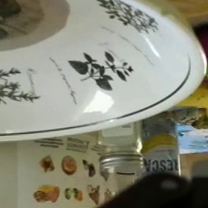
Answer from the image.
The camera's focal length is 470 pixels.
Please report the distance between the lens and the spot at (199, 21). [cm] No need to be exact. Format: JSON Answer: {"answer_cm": 37}
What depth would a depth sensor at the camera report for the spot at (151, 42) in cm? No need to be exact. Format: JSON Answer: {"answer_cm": 31}
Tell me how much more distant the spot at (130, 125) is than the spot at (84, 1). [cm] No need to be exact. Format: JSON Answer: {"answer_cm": 14}
